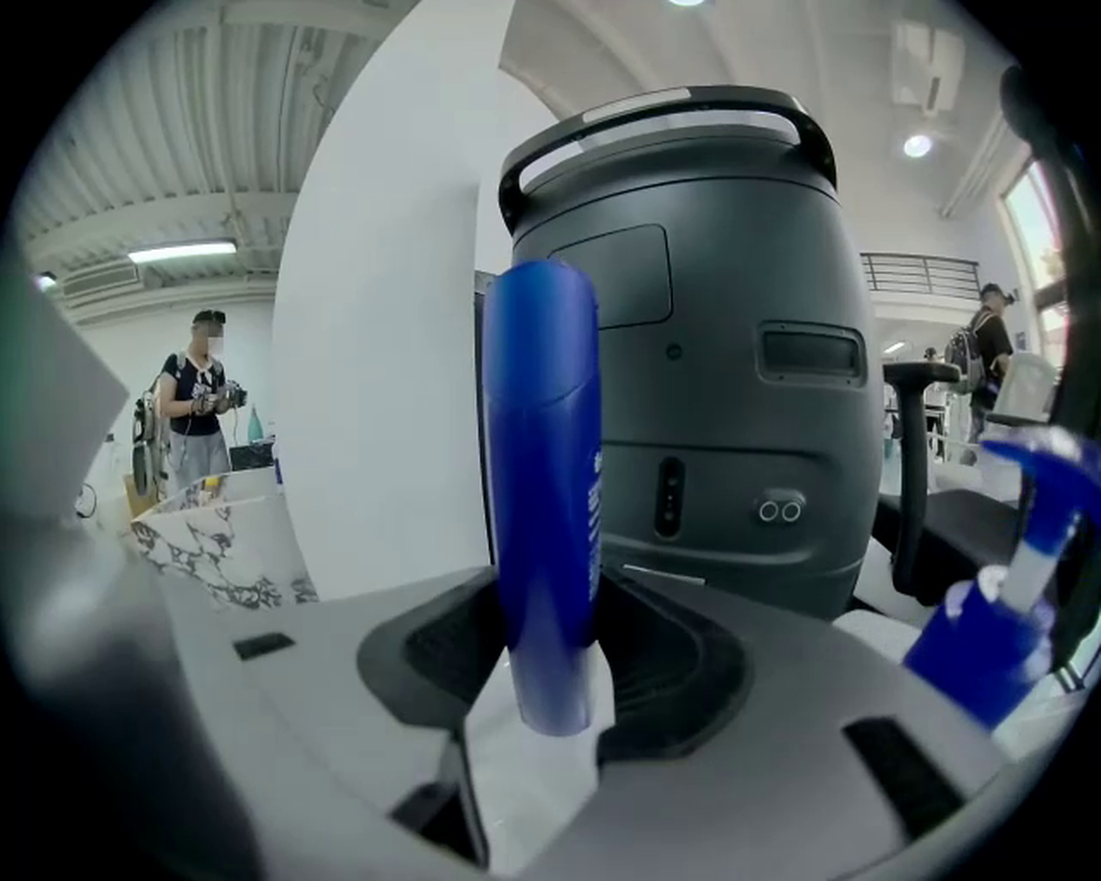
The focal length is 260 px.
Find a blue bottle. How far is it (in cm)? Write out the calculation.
Pixel: (542, 499)
Edges: (491, 499), (598, 497)
Size in the image = sqrt((598 - 491)^2 + (499 - 497)^2) = 107 px
Physical size: about 2.8 cm
Depth = focal length * physical size / size in the image = 260 * 2.8 / 107 = 6.8 cm
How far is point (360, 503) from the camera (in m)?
0.251
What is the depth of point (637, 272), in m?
0.254
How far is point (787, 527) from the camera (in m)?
0.211
